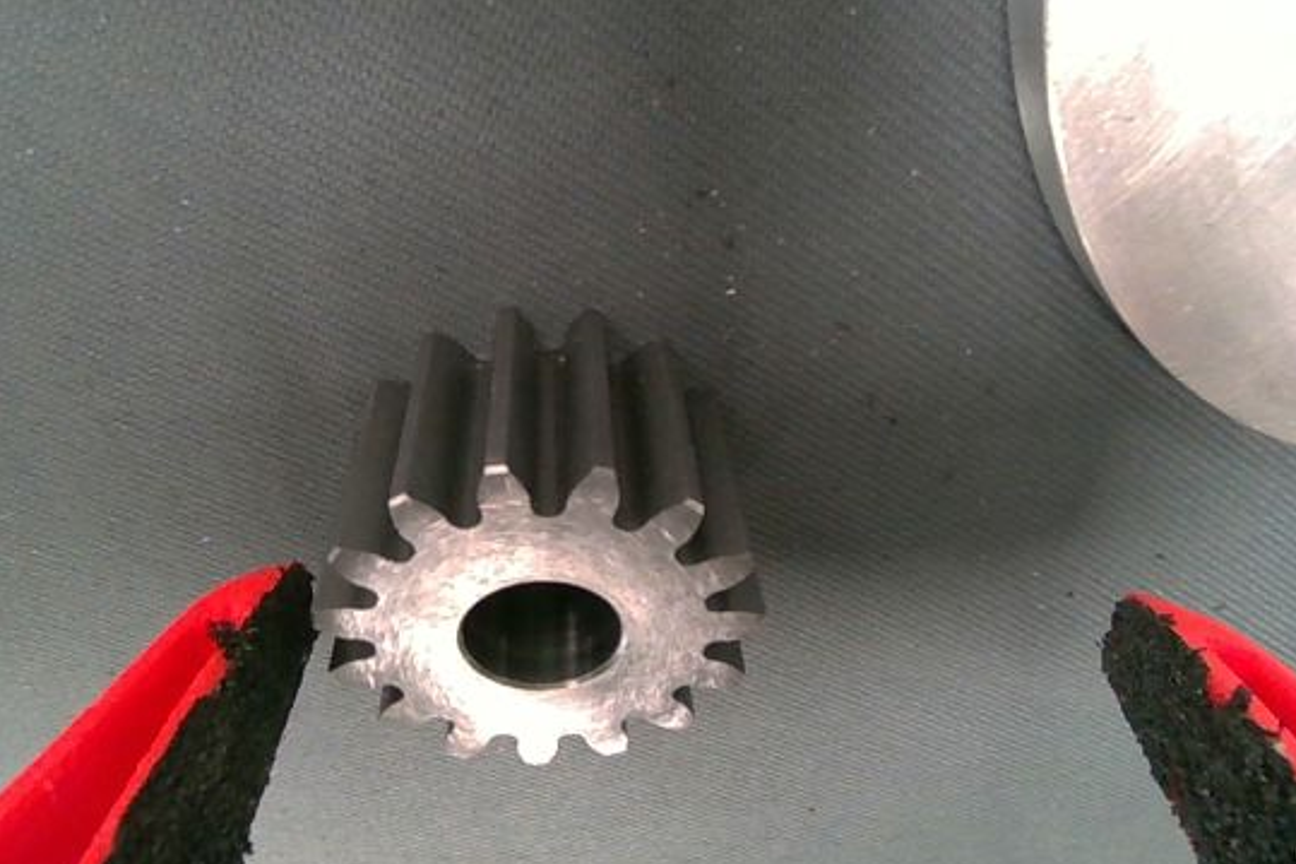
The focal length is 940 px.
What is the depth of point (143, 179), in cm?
8.2
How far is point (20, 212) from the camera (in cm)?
8.3
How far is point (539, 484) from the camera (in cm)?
7.8
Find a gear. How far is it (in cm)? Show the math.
Pixel: (527, 626)
Edges: (317, 588), (734, 491)
Size in the image = sqrt((734 - 317)**2 + (588 - 491)**2) = 428 px
True size ~ 3.8 cm
Distance = focal length * true size / size in the image = 940 * 3.8 / 428 = 8.3 cm
